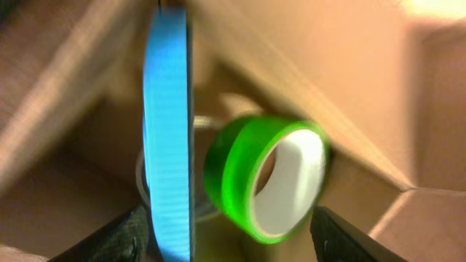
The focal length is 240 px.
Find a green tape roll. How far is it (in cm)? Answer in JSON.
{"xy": [267, 213], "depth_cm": 17.9}
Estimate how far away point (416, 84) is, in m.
0.16
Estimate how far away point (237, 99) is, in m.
0.20
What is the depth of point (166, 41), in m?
0.10
